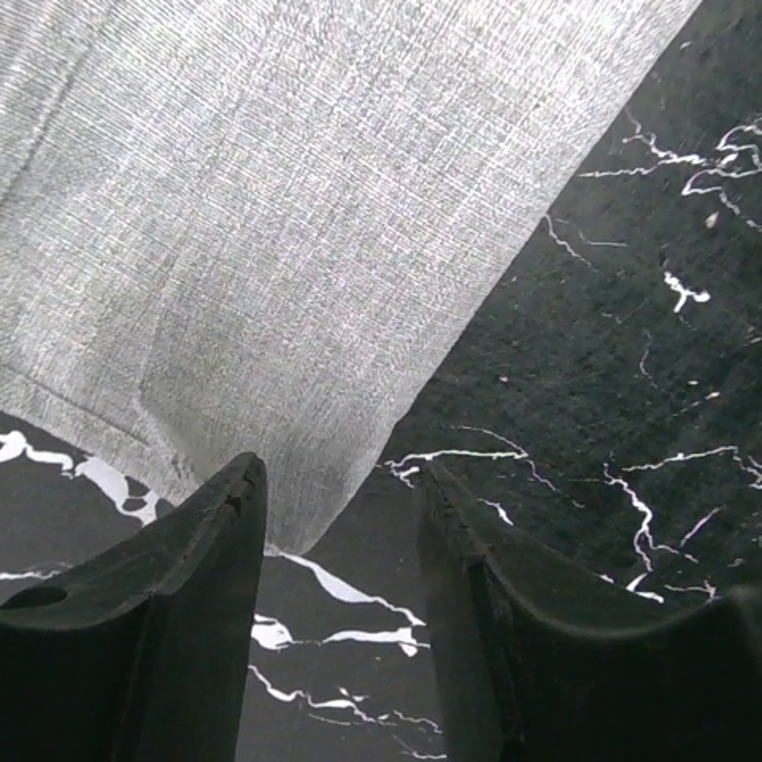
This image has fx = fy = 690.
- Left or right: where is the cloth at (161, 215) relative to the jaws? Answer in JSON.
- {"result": "left"}
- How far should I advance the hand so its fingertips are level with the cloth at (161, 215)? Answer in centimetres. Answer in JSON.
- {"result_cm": 5}
